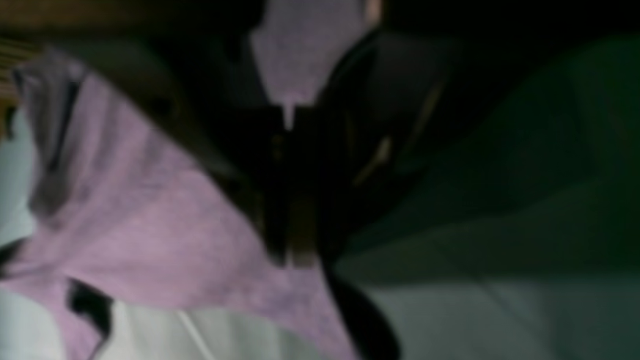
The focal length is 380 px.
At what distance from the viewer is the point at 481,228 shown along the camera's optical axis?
144 millimetres

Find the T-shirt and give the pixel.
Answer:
(138, 227)

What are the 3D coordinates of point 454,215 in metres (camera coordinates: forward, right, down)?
(0.151, 0.054, 0.014)

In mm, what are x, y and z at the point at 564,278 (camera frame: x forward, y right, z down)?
(127, 79, 32)

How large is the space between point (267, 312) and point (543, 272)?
146 mm

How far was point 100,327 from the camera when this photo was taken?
1.315 ft

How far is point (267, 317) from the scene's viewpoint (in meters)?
0.219

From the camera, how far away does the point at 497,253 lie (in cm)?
14.0

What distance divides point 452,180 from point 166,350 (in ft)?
0.906

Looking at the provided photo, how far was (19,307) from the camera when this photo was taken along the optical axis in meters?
0.651

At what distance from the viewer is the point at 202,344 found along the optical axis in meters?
0.272

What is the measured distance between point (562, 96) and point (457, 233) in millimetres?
57

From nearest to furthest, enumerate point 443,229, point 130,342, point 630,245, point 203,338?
point 630,245, point 443,229, point 203,338, point 130,342

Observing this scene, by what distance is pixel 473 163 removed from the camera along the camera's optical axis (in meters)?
0.147

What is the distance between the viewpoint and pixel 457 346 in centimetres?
14.8

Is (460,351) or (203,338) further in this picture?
(203,338)

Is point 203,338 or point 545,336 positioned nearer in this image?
point 545,336
